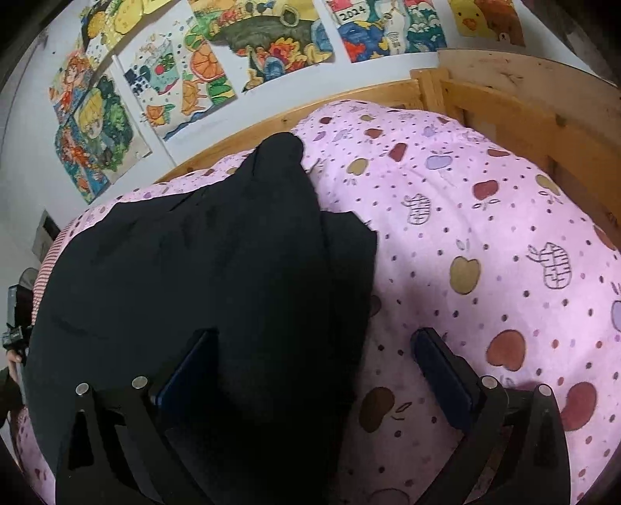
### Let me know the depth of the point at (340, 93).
0.430 m

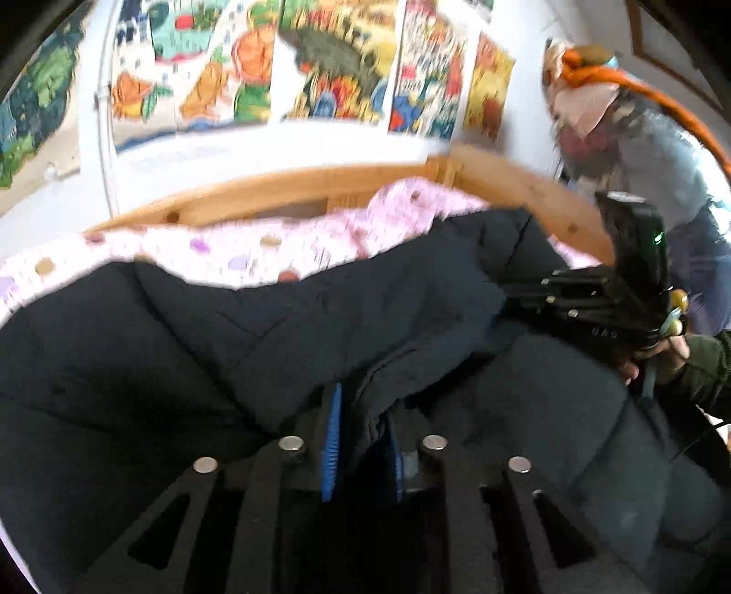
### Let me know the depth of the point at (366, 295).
0.150 m

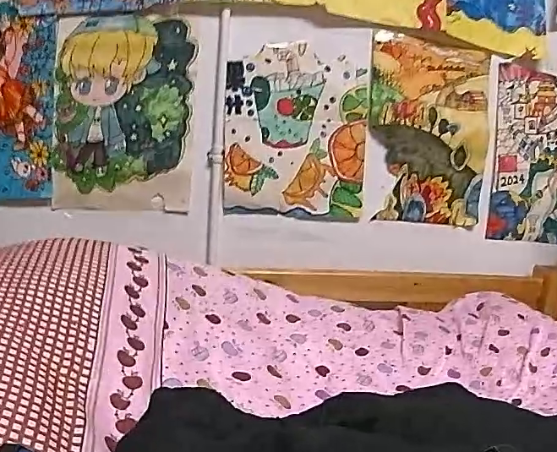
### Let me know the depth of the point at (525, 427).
0.308 m

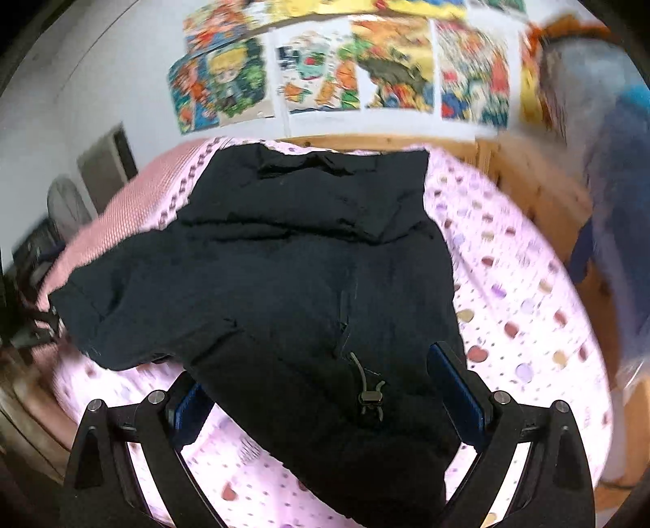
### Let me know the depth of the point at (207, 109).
0.799 m

